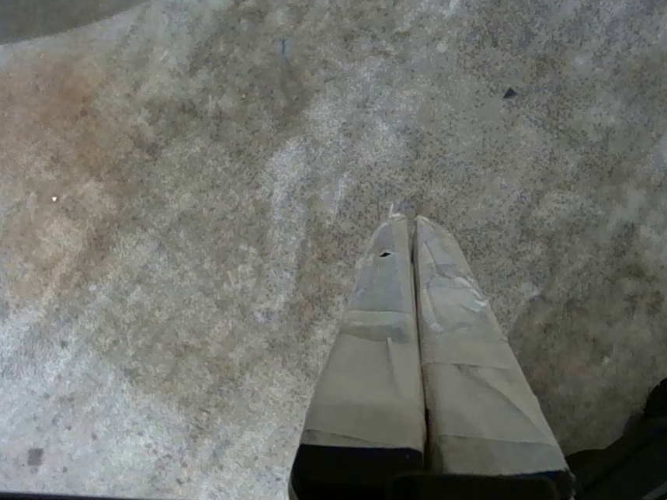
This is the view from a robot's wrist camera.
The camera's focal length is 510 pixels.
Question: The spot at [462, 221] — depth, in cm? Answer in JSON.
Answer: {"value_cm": 55.6}

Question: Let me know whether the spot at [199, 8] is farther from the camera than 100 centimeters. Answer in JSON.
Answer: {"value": false}

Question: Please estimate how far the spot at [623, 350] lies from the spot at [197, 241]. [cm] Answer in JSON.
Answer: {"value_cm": 49.8}

